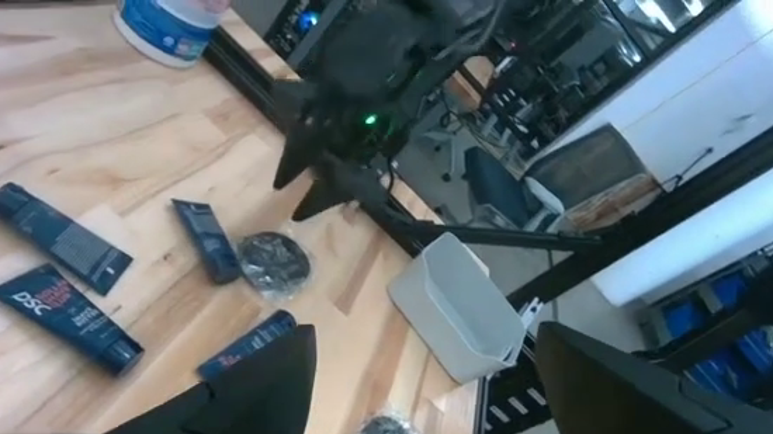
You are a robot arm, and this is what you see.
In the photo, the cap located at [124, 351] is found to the left of the gripper.
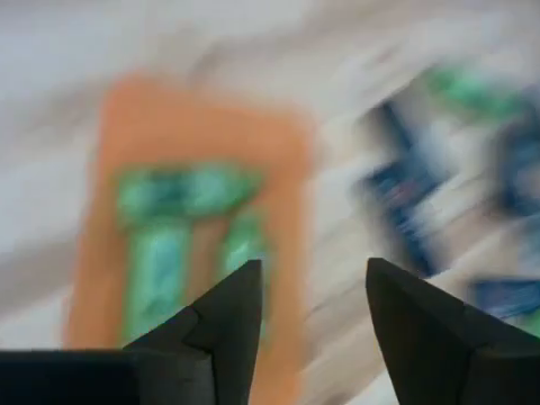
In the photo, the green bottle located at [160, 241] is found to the left of the gripper.
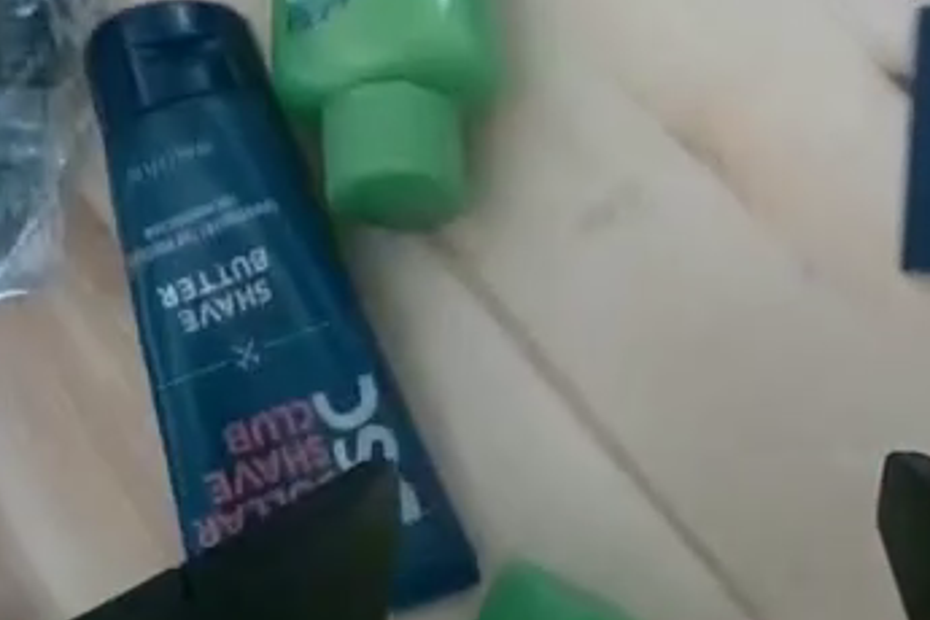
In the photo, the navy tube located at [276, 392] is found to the left of the gripper.
